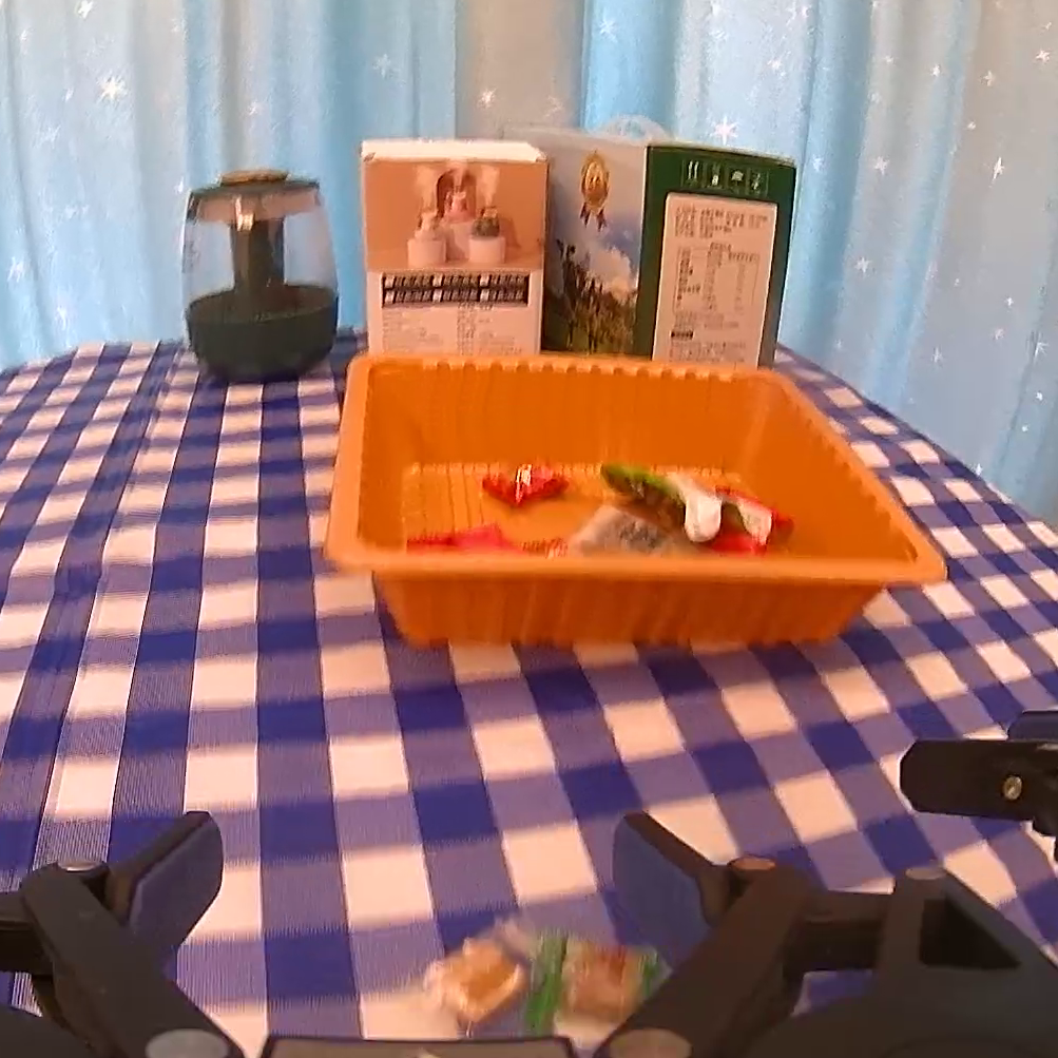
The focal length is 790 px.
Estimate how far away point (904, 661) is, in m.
0.337
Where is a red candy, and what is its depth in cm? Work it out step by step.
Location: (531, 482)
Endpoints: (489, 494), (561, 476)
Size in pixels = √((561 - 489)² + (494 - 476)²) = 74 px
True size ≈ 4.2 cm
Depth = focal length × true size / size in pixels = 790 × 4.2 / 74 = 44.8 cm
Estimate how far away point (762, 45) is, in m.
0.574
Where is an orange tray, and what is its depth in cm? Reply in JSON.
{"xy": [425, 425], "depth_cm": 45.3}
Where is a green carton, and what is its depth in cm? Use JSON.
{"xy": [665, 239], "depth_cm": 45.8}
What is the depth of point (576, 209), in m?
0.530
